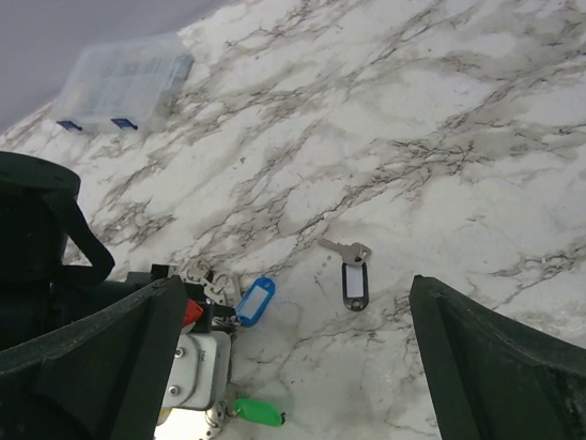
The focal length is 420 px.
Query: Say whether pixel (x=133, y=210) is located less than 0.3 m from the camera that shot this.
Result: No
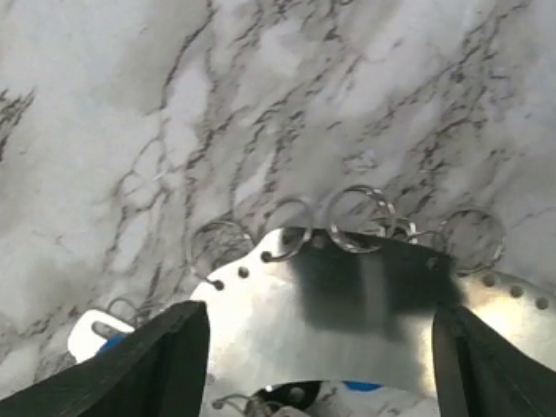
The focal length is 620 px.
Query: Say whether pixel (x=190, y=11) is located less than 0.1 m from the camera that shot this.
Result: No
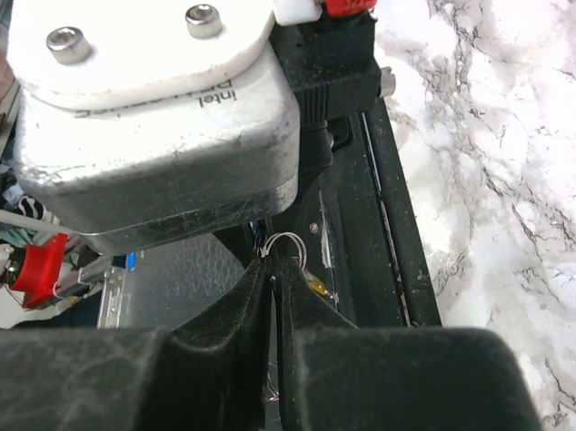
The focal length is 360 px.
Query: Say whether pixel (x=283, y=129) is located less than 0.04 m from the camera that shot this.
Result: No
